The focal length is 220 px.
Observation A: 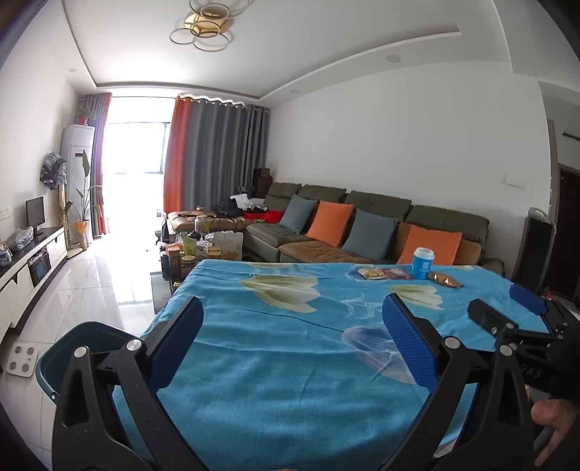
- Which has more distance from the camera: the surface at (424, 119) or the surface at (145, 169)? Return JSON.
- {"answer": "surface at (145, 169)"}
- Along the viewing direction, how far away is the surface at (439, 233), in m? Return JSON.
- {"answer_m": 1.32}
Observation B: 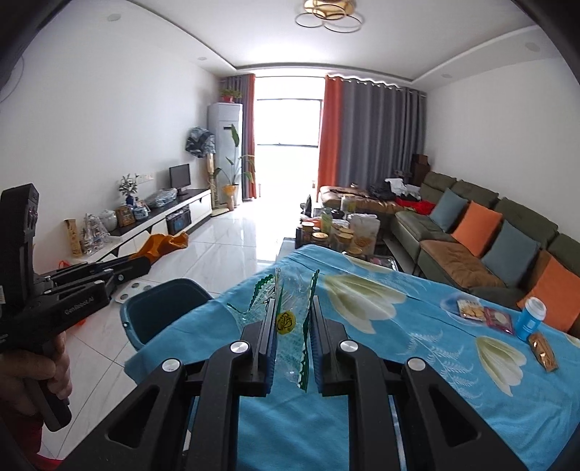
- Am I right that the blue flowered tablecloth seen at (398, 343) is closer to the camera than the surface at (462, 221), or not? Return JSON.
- {"answer": true}
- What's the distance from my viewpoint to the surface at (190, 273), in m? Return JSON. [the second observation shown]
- {"answer_m": 1.76}
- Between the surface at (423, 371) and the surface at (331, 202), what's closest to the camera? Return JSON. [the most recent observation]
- {"answer": "surface at (423, 371)"}
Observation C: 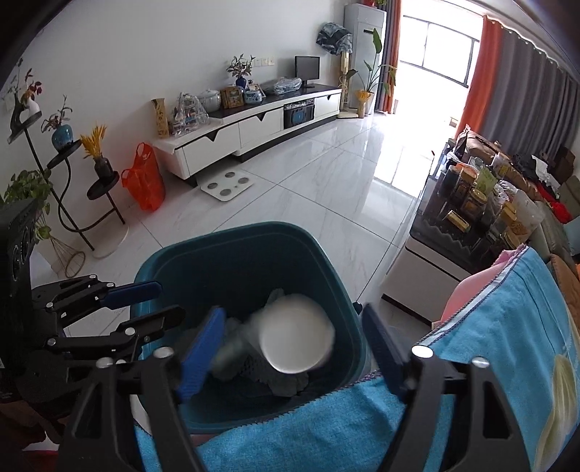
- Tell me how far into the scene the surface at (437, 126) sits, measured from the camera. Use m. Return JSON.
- {"answer_m": 2.62}
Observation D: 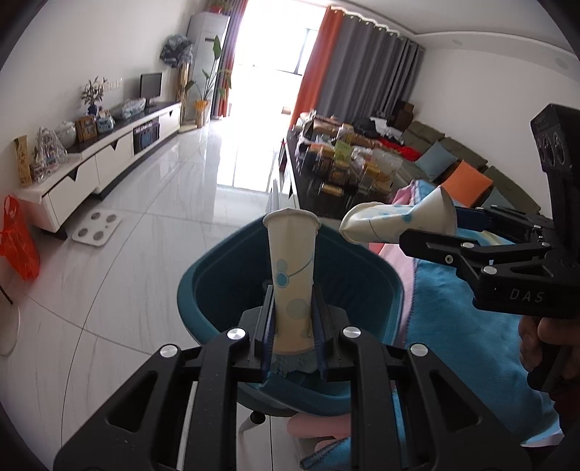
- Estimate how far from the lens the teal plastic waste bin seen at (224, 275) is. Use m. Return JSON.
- {"answer_m": 0.22}
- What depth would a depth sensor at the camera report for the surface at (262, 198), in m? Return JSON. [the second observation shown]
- {"answer_m": 4.11}
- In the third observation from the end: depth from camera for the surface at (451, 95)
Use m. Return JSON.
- {"answer_m": 2.02}
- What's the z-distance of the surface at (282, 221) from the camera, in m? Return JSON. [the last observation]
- {"answer_m": 0.09}
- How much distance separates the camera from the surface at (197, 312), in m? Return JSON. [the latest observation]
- {"answer_m": 0.15}
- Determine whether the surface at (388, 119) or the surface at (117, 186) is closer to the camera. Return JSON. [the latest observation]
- {"answer": "surface at (117, 186)"}
